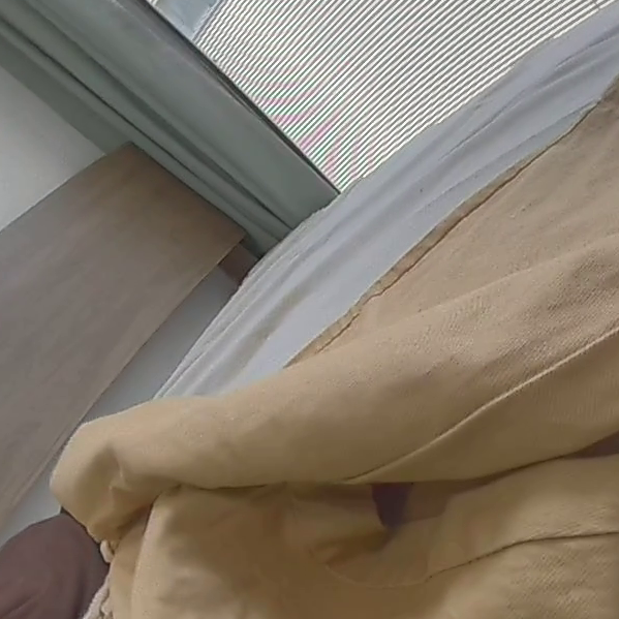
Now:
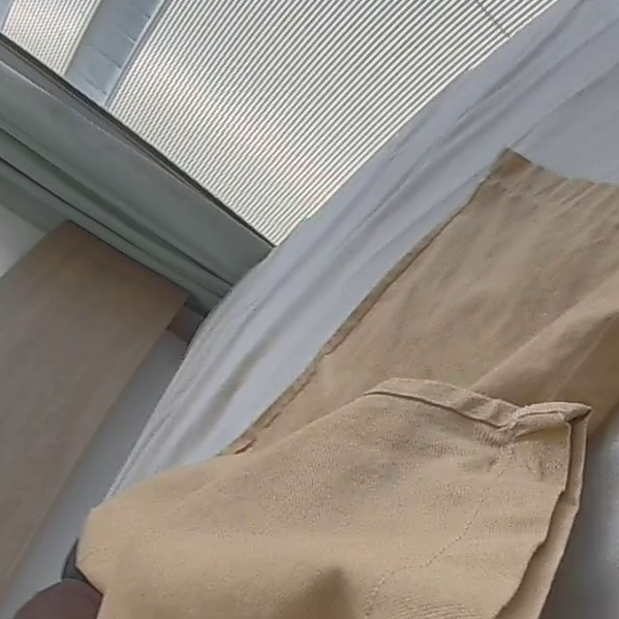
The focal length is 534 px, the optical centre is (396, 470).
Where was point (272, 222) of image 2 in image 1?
[344, 173]
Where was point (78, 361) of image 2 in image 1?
[121, 287]
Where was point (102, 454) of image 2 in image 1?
[133, 386]
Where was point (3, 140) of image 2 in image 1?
[73, 53]
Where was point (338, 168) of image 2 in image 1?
[419, 121]
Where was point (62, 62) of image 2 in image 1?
out of view
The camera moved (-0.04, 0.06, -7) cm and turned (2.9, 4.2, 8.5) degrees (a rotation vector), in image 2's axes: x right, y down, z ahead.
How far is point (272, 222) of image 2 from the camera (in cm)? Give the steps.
Match in image 1: (344, 173)
Lens distortion: too large to triangulate
Depth by eye ≈ 127.4 cm
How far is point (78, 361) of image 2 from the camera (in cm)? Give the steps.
Match in image 1: (121, 287)
Lens distortion: too large to triangulate
Depth by eye ≈ 107.6 cm
